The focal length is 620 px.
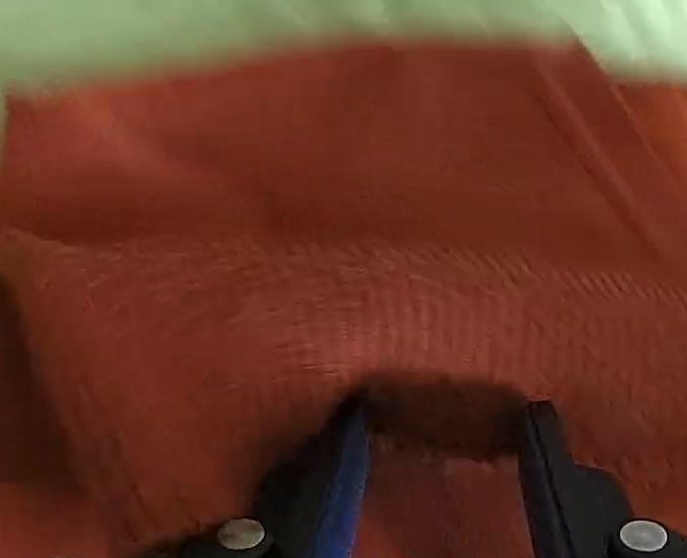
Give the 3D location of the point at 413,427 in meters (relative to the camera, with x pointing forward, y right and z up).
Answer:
(0.121, 0.013, -0.029)

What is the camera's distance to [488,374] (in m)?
0.118

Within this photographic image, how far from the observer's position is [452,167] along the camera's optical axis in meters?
0.173

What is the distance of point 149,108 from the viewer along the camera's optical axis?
166 millimetres

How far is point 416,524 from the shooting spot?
0.127m

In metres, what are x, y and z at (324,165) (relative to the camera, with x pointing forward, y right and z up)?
(0.169, -0.005, 0.031)

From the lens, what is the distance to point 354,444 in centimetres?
10.6

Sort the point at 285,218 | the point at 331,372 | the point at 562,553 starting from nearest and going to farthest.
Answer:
the point at 562,553
the point at 331,372
the point at 285,218

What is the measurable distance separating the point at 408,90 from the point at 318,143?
3.5cm

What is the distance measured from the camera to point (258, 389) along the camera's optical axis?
10.6cm

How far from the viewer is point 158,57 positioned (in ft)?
0.624

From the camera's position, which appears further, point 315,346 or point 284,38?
point 284,38

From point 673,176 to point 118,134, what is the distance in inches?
6.78

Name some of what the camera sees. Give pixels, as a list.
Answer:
- orange knitted garment (455, 236)

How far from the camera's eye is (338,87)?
0.182 metres

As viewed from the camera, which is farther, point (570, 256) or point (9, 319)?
point (570, 256)

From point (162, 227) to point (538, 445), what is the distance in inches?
4.01

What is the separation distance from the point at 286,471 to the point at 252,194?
8.3cm
